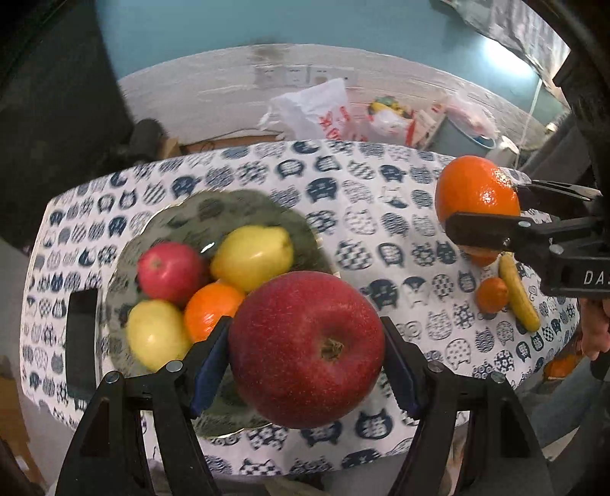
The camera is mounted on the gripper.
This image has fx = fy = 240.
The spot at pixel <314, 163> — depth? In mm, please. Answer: 297 millimetres
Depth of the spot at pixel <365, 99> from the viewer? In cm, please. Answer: 69.1 centimetres
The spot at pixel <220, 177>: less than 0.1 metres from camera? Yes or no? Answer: no
